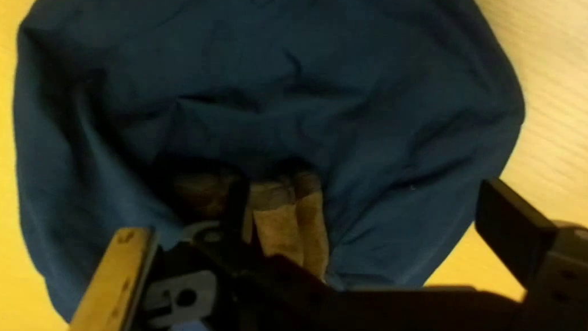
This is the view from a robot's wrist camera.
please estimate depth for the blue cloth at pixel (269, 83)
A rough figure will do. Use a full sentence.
The blue cloth at pixel (269, 83) is at a depth of 0.26 m.
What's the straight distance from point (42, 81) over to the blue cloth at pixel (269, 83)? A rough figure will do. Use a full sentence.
A straight line from point (42, 81) to the blue cloth at pixel (269, 83) would be 0.14 m long.
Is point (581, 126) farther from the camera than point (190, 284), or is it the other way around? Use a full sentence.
Between point (581, 126) and point (190, 284), the object deeper in the scene is point (581, 126).
